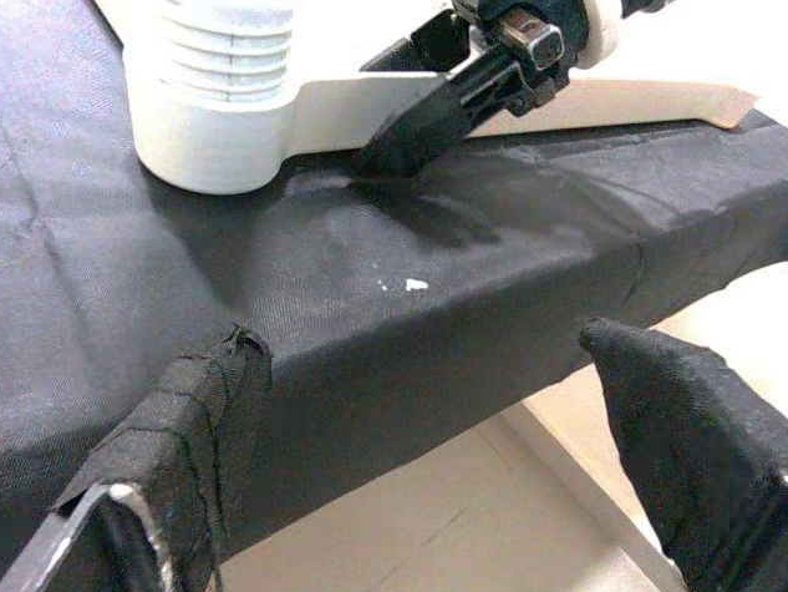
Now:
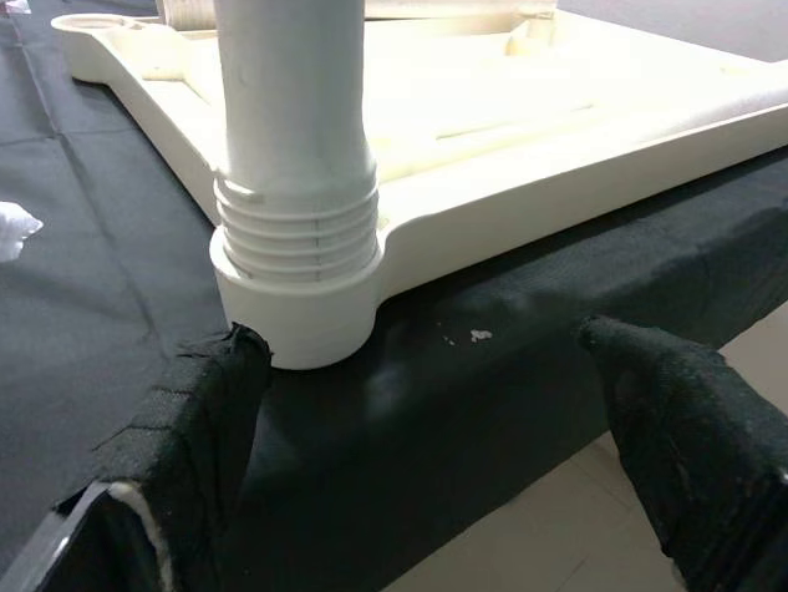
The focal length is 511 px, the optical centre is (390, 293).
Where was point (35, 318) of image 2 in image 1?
out of view
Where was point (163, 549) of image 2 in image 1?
on the gripper
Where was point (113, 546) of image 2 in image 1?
on the gripper
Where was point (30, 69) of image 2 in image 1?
out of view
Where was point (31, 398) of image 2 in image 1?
out of view
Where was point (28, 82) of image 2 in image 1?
out of view
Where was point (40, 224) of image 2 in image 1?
out of view
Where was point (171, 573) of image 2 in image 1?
on the gripper
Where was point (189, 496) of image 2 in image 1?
on the gripper
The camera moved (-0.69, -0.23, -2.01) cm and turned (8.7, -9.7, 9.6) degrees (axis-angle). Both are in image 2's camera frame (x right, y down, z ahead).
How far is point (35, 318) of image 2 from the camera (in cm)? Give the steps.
In image 1: out of view, so can't triangulate
Depth by eye ≈ 18.0 cm
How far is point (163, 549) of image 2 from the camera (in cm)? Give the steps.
In image 1: it moves with the camera, so can't triangulate
Depth by eye ≈ 6.1 cm
